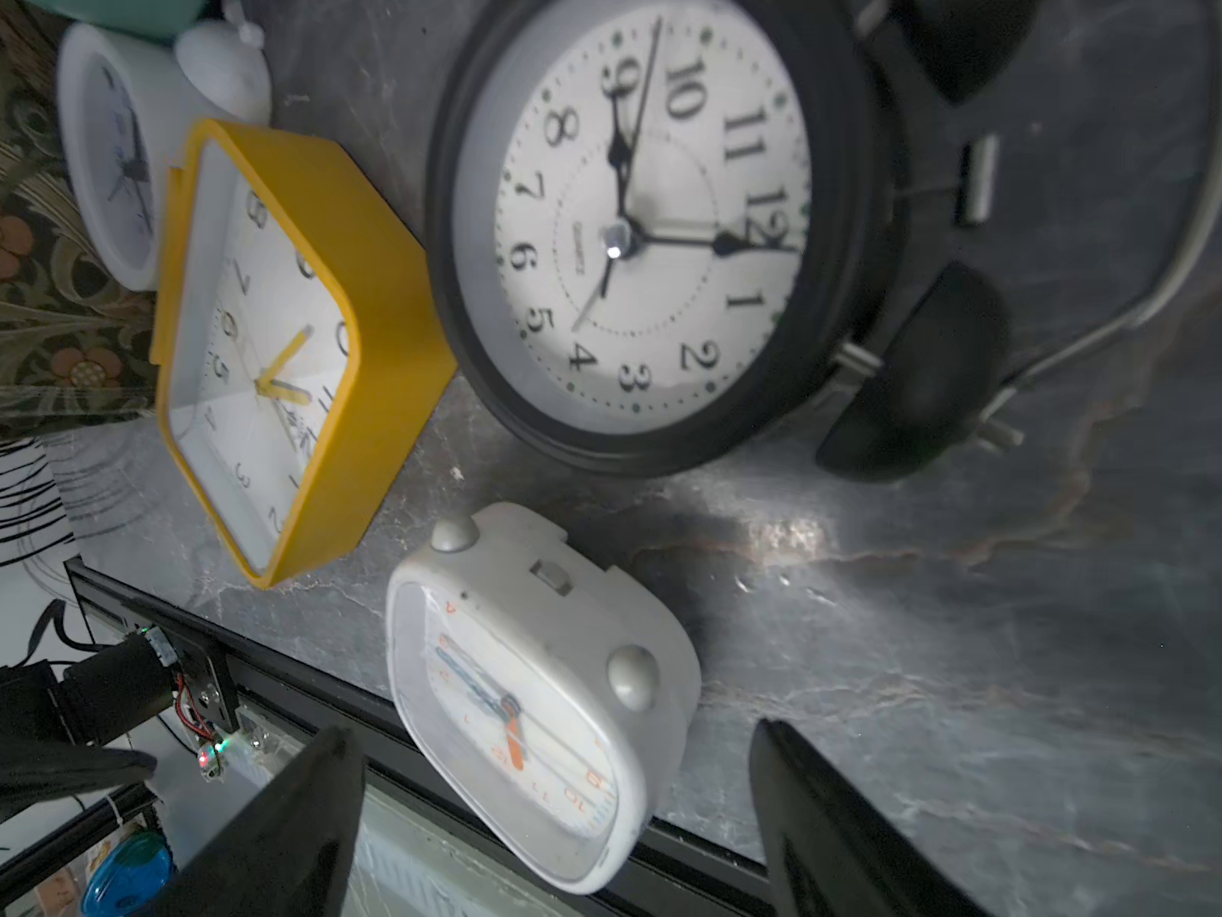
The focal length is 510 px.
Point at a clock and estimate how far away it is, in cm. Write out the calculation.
Pixel: (543, 663)
Edges: (402, 562), (662, 794)
Size in the image = √((662 − 402)² + (794 − 562)²) = 348 px
True size ≈ 8.3 cm
Depth = focal length × true size ÷ size in the image = 510 × 8.3 ÷ 348 = 12.2 cm
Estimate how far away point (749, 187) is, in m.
0.078
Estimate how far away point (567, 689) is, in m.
0.115
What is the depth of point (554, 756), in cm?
14.8
